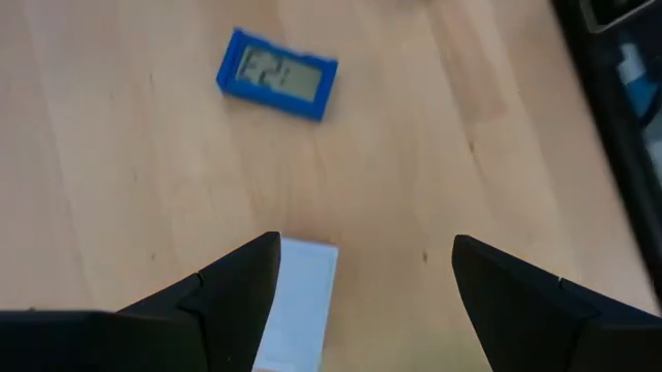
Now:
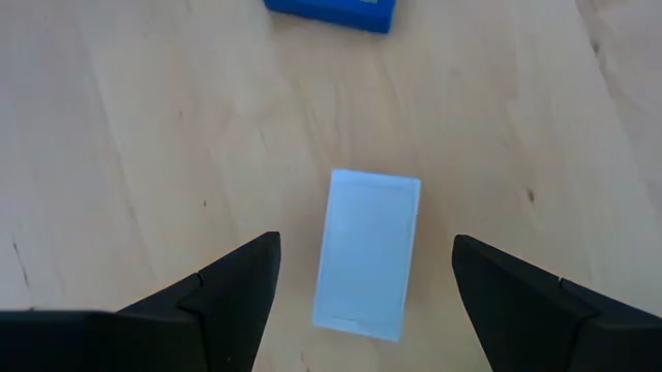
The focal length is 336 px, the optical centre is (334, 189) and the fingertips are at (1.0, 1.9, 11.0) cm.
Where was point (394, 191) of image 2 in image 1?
[317, 258]
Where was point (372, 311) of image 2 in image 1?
[296, 355]
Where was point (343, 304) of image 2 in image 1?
[273, 349]
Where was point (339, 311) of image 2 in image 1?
[269, 355]
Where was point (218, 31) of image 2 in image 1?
[179, 109]
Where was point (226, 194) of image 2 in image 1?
[172, 248]
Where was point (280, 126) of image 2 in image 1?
[227, 191]
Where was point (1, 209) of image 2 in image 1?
out of view
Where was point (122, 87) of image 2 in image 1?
[82, 147]
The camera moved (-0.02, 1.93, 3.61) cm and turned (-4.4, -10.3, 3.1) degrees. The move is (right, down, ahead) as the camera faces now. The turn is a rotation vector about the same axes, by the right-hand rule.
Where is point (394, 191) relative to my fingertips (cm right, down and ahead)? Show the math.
In image 1: (317, 258)
Lens distortion: small
Corrected for the turn = (317, 258) rotated by (4.4, 10.3, -3.1) degrees = (381, 231)
Parallax in y = 231 - 191 = 40 px
Pixels from centre = 231 - 189 = 42 px
Depth = (focal length × move down - pixels from centre × move ahead) / parallax = (336 × 1.93 - 42 × 3.61) / 40 = (648.48 - 151.62) / 40 = 496.86 / 40 = 12.4 cm
Right of the camera = (x - centre x) × depth / focal length = (394 - 334) × 12.4 / 336 = 2.2 cm
Down from the camera = (y - centre y) × depth / focal length = (191 - 189) × 12.4 / 336 = 0.1 cm
Offset = (right, down, depth) - fingertips = (2.2, 0.1, 12.4) - (1.0, 1.9, 11.0) = (1.2, -1.8, 1.4) cm
Would the fingertips close on that exact spot? no
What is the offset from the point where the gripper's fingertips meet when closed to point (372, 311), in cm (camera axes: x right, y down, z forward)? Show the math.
In image 1: (296, 355)
Lens distortion: small
Corrected for the turn = (296, 355) rotated by (4.4, 10.3, -3.1) degrees = (365, 324)
Parallax in y = 324 - 311 = 13 px
Pixels from centre = 324 - 189 = 135 px
Depth = (focal length × move down - pixels from centre × move ahead) / parallax = (336 × 1.93 - 135 × 3.61) / 13 = (648.48 - 487.35) / 13 = 161.13 / 13 = 12.4 cm
Right of the camera = (x - centre x) × depth / focal length = (372 - 334) × 12.4 / 336 = 1.4 cm
Down from the camera = (y - centre y) × depth / focal length = (311 - 189) × 12.4 / 336 = 4.5 cm
Offset = (right, down, depth) - fingertips = (1.4, 4.5, 12.4) - (1.0, 1.9, 11.0) = (0.4, 2.6, 1.4) cm
Would the fingertips close on that exact spot? no
